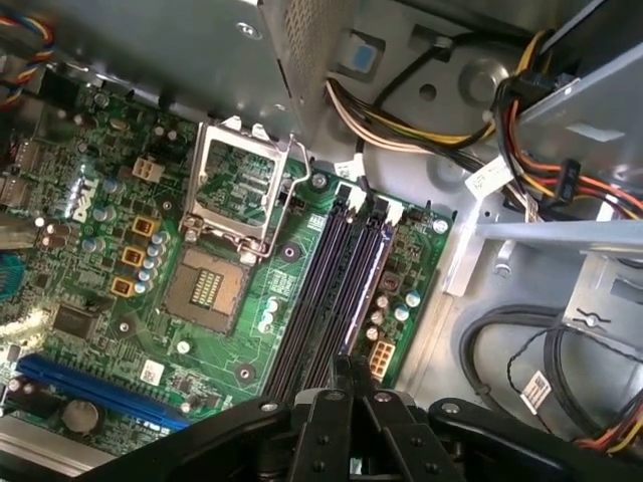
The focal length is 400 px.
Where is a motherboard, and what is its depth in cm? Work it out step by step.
Pixel: (191, 271)
Endpoints: (14, 234), (401, 361)
Size in pixels = √((401 − 14)² + (361 − 234)²) = 407 px
Actual size ≈ 22.7 cm
Depth = focal length × actual size / size in pixels = 400 × 22.7 / 407 = 22.3 cm
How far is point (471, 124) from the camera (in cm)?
22.9
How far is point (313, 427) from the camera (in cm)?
9.5
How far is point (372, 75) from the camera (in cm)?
22.8
